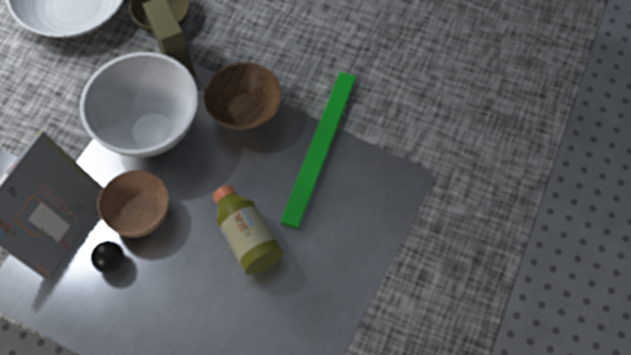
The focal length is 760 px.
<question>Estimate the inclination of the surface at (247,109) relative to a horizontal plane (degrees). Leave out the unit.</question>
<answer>0</answer>
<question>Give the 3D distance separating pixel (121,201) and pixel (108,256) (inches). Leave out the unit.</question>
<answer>3.7</answer>
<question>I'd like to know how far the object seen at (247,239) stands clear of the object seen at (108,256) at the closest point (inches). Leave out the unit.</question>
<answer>4.9</answer>
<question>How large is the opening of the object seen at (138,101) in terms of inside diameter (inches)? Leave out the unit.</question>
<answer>5.6</answer>
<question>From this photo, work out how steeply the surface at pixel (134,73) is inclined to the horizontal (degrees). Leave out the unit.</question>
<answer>64</answer>
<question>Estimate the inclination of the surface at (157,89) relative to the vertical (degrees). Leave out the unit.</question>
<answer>35</answer>
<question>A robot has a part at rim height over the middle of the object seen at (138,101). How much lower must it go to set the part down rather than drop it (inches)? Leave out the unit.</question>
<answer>3.0</answer>
